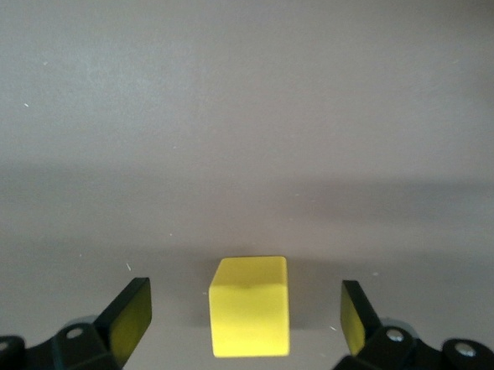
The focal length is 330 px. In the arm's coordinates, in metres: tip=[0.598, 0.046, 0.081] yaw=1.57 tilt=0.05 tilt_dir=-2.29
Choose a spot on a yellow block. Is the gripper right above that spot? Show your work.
Yellow block: at (248, 292)
Going straight down, the gripper lands at: (259, 238)
Offset right in the image ≈ -0.004 m
Offset up in the image ≈ -0.019 m
Image right, in the arm's axes = (cos(yaw), sin(yaw)) = (cos(1.57), sin(1.57)) = (0.001, 1.000)
Image up, in the arm's axes = (-sin(yaw), cos(yaw)) = (-1.000, 0.001)
Move = offset right · image right + offset up · image up = -0.004 · (0.001, 1.000) + (-0.019) · (-1.000, 0.001) = (0.019, -0.004) m
Goal = tip + move = (0.598, 0.046) + (0.019, -0.004) = (0.617, 0.042) m
Distance to move = √(0.019² + (-0.004)²) = 0.019 m
Lined up (within 0.02 m)? 0.019 < 0.02, so yes
